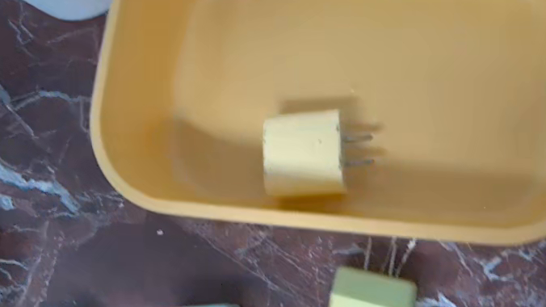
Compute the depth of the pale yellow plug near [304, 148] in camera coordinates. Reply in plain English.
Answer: Around 28.5 centimetres.
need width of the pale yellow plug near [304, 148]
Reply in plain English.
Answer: Somewhere near 4.2 centimetres.
